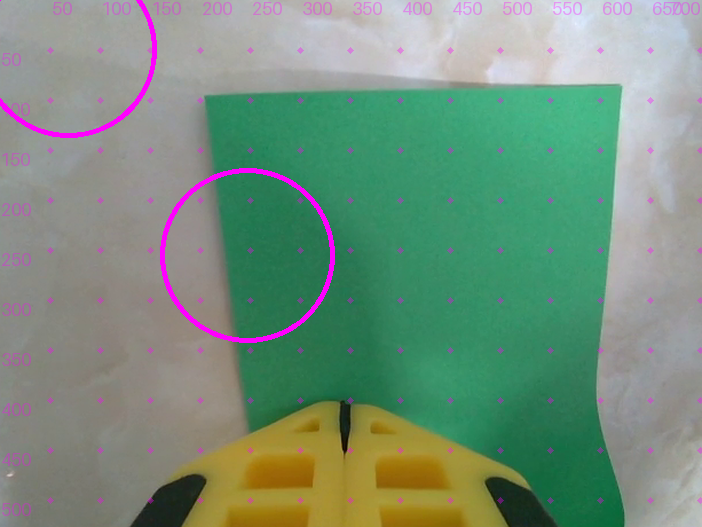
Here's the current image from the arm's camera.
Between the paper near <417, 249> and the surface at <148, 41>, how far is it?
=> 0.060 metres
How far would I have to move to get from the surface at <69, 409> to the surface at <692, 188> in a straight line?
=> 0.157 metres
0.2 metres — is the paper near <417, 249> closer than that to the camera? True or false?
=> True
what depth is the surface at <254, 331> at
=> 0.083 metres
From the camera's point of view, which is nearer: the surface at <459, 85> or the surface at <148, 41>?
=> The surface at <148, 41>
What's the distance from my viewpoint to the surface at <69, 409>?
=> 0.074 metres
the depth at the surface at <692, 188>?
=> 0.125 metres
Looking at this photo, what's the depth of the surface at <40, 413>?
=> 0.072 metres
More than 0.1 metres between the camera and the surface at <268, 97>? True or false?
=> False
